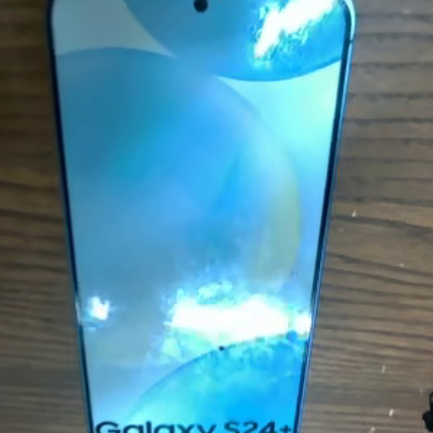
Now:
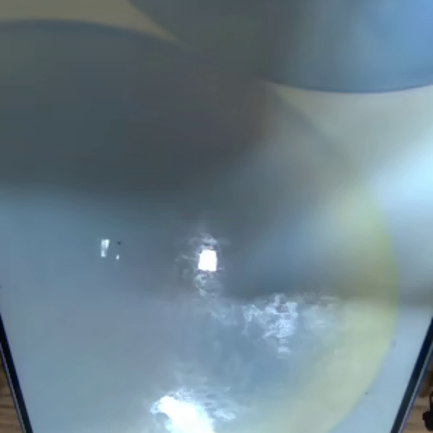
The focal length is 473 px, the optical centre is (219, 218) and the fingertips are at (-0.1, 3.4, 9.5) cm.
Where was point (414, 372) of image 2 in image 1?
[317, 260]
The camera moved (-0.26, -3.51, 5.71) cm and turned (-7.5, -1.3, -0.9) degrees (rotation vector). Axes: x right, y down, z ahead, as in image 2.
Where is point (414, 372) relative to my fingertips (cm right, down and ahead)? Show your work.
Match in image 1: (317, 260)
Lens distortion: small
Without the rotation = (317, 260) rotated by (7.5, 1.3, 0.9) degrees = (328, 200)
Disparity in y = 200 - 372 = -172 px
Pixels from centre = 200 - 218 = -18 px
Depth = (focal length * move down - pixels from centre * move ahead) / disparity = (473 * (-3.51) - (-18) * 5.71) / (-172) = (-1660.23 - (-102.78)) / (-172) = -1557.45 / (-172) = 9.1 cm
Right of the camera = (x - centre x) * depth / focal length = (414 - 219) * 9.1 / 473 = 3.8 cm
Down from the camera = (y - centre y) * depth / focal length = (372 - 218) * 9.1 / 473 = 3.0 cm
Offset = (right, down, depth) - fingertips = (3.8, 3.0, 9.1) - (-0.1, 3.4, 9.5) = (3.9, -0.4, -0.4) cm
Would closing now pinch that exact spot? maybe
